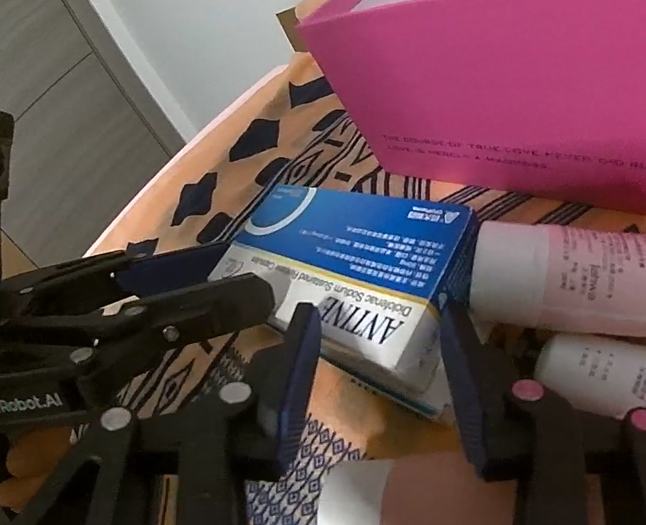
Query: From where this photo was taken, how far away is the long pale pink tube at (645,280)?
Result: Close to 8.8 cm.
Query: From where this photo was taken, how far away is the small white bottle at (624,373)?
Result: Close to 9.1 cm.
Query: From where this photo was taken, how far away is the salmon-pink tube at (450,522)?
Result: Close to 8.7 cm.
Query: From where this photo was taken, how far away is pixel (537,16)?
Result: Close to 9.5 cm.
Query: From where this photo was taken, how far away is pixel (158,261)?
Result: Close to 17.8 cm.
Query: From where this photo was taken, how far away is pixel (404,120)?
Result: Close to 18.6 cm.
